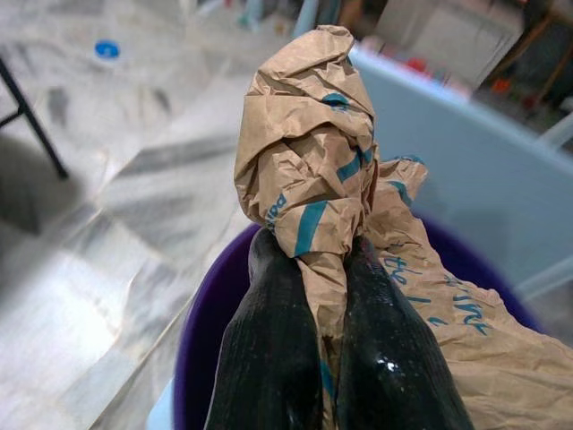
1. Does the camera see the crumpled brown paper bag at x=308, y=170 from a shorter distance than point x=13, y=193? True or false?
true
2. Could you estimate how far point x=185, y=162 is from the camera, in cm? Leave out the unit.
99.8
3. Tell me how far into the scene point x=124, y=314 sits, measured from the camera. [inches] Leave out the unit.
29.4
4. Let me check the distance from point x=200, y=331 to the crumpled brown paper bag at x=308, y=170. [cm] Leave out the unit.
16.7
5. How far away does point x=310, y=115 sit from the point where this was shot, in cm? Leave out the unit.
7.9
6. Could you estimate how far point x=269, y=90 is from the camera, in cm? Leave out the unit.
9.8
